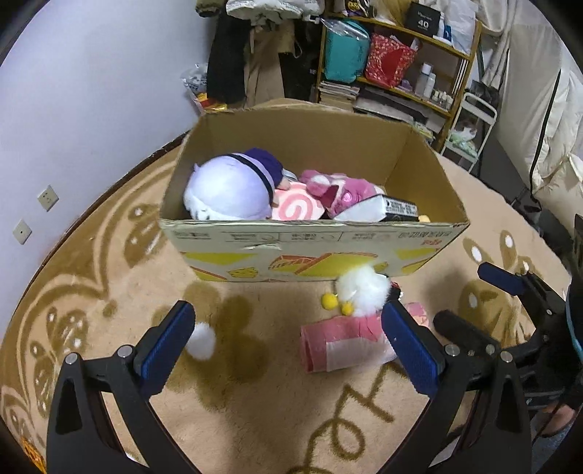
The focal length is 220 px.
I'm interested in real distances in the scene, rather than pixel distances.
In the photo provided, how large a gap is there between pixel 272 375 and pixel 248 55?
3.740 feet

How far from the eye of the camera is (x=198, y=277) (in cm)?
20.9

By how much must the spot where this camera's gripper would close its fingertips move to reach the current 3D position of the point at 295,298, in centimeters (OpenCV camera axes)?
(0.7, 2.5, 8.7)

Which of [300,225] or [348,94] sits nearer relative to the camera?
[300,225]

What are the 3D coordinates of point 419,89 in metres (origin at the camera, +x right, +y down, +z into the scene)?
(0.635, -0.721, 0.775)

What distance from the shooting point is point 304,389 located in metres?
0.168

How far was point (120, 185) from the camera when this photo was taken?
2.891 feet

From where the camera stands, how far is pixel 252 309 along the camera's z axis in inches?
8.15

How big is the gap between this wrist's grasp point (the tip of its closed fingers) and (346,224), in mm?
56

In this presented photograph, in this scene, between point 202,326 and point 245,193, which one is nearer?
point 245,193

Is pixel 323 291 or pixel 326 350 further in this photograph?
pixel 323 291

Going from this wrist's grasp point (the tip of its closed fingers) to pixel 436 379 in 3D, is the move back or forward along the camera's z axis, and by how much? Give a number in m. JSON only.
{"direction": "back", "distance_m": 0.078}

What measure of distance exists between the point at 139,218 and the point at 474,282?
1.596ft

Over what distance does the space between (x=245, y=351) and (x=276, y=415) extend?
2.66 inches

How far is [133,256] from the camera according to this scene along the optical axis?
0.232 meters

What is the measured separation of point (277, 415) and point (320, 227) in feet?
0.539

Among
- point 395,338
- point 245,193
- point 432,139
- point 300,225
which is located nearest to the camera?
point 395,338

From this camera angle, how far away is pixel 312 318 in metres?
0.207

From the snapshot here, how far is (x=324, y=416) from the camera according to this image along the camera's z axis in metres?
0.154

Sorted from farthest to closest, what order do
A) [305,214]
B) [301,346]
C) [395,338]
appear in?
[305,214] > [301,346] > [395,338]

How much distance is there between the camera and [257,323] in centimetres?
19.8

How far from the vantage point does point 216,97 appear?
89.5cm

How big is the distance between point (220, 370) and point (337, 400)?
10.9 cm

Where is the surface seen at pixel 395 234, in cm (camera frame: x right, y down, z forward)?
(7.6, -0.2, 14.9)

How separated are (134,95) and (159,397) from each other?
1.127 m

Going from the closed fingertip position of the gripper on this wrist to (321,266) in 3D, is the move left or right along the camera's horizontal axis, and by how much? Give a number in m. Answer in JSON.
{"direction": "right", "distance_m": 0.029}

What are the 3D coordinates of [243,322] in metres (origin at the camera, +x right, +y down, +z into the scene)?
(-0.042, 0.079, 0.198)
